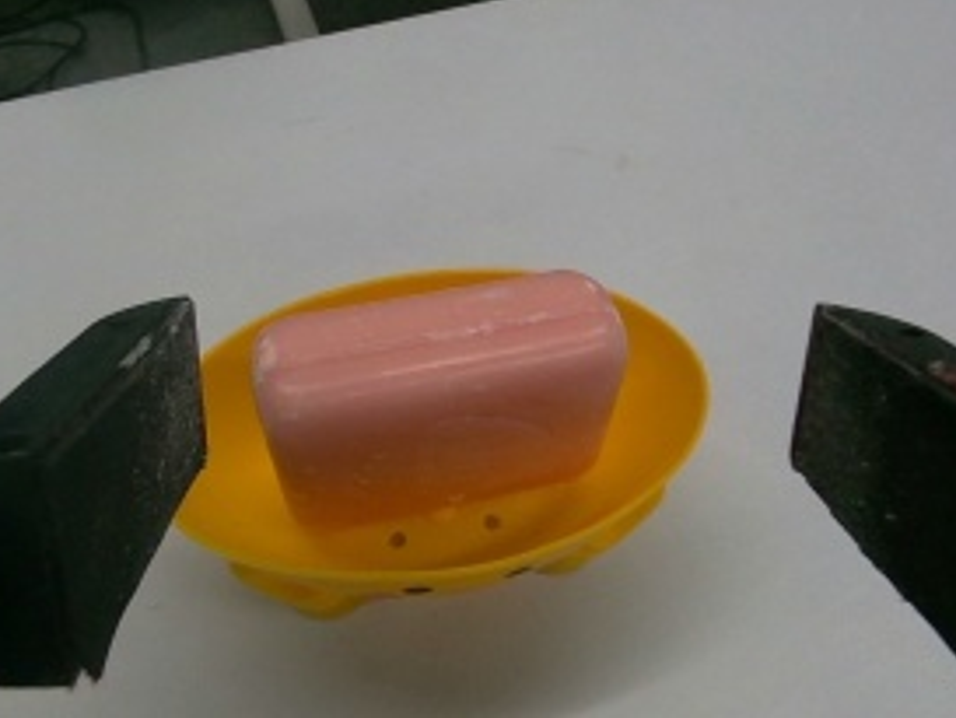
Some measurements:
depth to the yellow bowl: 0.15m
the pink soap bar overall length: 0.07m
